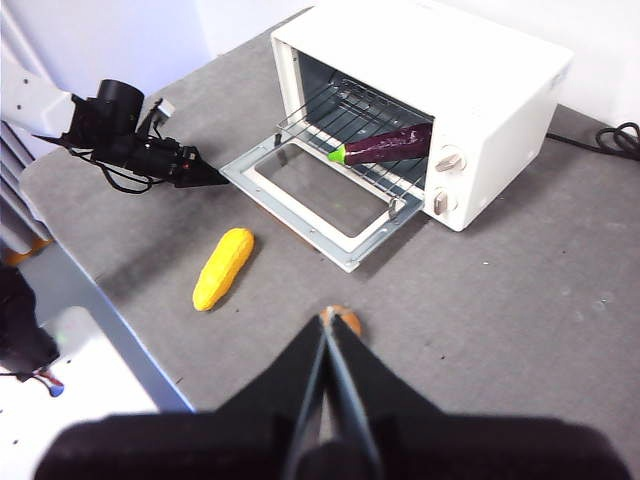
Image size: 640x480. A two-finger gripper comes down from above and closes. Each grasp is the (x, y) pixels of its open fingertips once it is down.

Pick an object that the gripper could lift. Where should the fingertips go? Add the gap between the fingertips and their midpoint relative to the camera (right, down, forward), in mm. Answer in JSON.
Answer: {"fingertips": [[198, 277], [229, 301]], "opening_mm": 67, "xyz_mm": [-160, 71, 632]}

